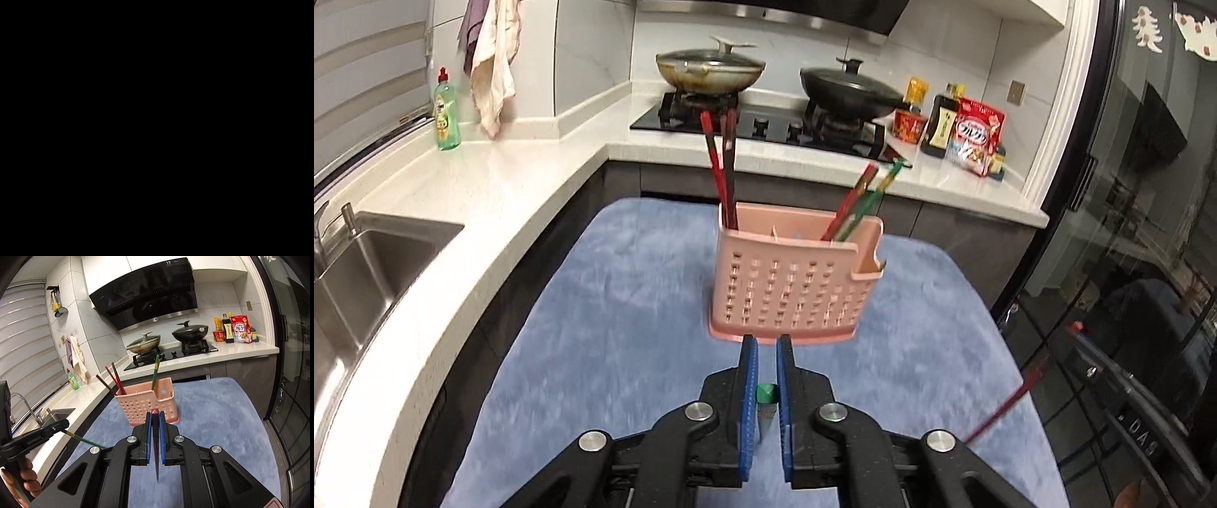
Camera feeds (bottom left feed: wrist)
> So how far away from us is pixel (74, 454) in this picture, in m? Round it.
0.35 metres
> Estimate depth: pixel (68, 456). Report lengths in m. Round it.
0.37 metres
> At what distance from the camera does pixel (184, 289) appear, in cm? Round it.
78 centimetres
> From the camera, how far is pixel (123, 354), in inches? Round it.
52 inches
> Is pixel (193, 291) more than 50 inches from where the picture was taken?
nope
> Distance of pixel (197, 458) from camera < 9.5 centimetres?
yep
